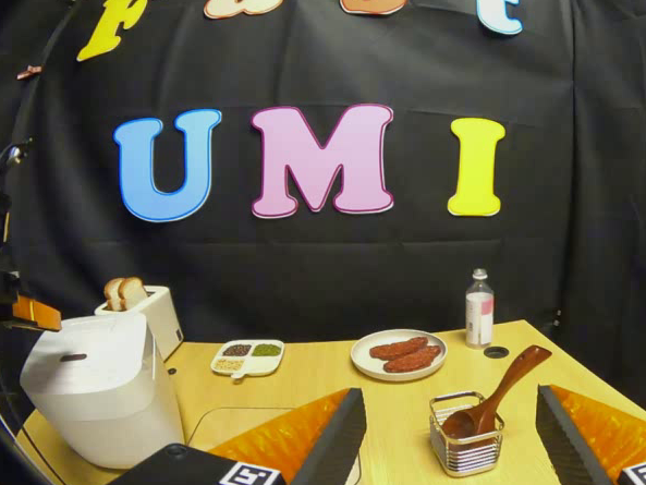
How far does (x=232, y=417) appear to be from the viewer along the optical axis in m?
0.54

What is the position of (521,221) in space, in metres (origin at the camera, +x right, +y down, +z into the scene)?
(0.592, -0.072, 0.936)

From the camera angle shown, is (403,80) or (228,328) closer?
(403,80)

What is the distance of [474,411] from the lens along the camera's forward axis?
34.4 cm

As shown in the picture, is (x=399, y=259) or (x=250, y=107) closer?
(x=250, y=107)

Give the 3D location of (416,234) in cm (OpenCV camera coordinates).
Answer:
(25.0, -2.3, 91.9)

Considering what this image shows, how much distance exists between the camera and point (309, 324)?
0.94 m

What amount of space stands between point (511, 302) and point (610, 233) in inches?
15.97

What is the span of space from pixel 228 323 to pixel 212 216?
319 millimetres

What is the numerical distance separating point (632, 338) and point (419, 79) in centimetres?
105.7

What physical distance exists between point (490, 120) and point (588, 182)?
40.3cm

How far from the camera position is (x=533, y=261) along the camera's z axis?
96.1 cm

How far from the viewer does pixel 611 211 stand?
77.1cm

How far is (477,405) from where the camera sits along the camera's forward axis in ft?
1.14

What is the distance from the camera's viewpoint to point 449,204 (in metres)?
0.91

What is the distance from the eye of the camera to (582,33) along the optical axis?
0.79 m

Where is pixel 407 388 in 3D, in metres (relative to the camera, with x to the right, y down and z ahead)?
(0.136, 0.304, 0.583)

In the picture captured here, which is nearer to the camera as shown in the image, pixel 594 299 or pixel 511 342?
pixel 511 342

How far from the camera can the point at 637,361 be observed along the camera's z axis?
0.64 meters

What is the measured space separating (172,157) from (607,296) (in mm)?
1320

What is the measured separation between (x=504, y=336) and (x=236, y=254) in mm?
704
